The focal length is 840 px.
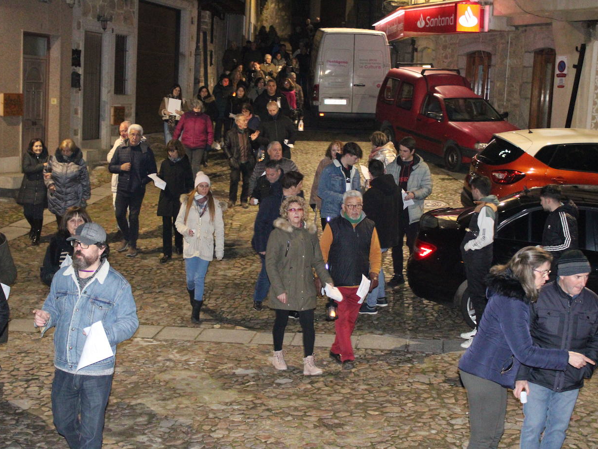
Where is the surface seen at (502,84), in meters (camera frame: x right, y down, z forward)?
(6.00, -4.14, 24.78)

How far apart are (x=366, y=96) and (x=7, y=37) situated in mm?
10941

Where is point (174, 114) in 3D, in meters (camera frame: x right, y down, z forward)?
(-2.55, -2.24, 17.02)

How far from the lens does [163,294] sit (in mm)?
10043

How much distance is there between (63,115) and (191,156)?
4.00 metres

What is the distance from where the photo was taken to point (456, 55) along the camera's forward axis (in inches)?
1107

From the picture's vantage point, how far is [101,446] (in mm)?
5579

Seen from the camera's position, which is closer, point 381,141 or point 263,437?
point 263,437

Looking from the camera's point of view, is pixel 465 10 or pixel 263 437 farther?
pixel 465 10

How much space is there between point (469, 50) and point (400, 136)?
7951 millimetres

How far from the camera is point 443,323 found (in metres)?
9.22

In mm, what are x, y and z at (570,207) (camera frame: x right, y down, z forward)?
(2550, -159, 7887)

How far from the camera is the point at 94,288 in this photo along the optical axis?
5.05 metres

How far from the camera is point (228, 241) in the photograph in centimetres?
1257

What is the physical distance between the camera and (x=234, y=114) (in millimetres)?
18259

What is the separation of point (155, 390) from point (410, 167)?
15.2ft

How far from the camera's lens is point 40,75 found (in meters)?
16.3

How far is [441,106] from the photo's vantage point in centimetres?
1872

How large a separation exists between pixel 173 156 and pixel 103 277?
20.4ft

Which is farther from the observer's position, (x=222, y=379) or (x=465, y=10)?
(x=465, y=10)

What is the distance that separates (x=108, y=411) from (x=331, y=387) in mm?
1926

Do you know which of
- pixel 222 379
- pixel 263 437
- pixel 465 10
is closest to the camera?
pixel 263 437

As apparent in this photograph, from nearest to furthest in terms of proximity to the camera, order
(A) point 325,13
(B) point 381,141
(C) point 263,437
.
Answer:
(C) point 263,437, (B) point 381,141, (A) point 325,13
